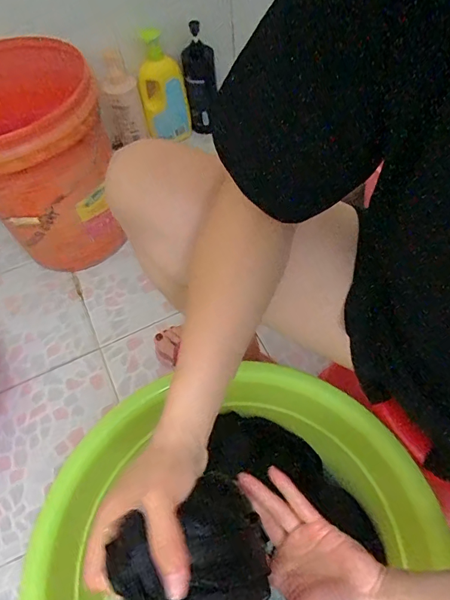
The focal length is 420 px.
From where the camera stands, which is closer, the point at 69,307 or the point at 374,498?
the point at 374,498

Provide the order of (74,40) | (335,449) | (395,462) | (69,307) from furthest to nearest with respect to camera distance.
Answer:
(69,307) > (74,40) > (335,449) > (395,462)

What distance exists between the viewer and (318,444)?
0.619 metres

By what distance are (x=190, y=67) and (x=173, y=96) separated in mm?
80

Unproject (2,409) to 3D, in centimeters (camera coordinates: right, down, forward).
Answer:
(-41.4, 20.4, 78.7)

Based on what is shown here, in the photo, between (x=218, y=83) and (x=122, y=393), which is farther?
(x=218, y=83)

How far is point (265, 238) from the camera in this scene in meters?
0.392

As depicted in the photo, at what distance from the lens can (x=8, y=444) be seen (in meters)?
0.766

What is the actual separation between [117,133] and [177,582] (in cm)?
103.0

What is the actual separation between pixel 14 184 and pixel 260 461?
59.9 cm

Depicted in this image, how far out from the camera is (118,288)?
937 millimetres

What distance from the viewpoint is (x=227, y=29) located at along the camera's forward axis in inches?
41.86

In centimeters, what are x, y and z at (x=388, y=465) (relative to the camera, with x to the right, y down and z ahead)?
(21.0, 21.2, 54.0)

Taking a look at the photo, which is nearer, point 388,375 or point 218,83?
point 388,375

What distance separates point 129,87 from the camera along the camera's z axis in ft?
3.364

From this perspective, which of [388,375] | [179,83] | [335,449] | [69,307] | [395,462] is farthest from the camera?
[179,83]

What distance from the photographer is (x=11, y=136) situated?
63.0 cm

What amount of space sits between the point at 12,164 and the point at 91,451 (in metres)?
0.452

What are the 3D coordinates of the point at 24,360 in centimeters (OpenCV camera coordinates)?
(-40.0, 12.1, 84.5)

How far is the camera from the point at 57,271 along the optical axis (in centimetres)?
94.7

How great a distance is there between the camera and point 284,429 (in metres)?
0.654

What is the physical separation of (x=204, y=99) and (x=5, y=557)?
109.0 cm

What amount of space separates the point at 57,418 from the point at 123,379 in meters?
0.134
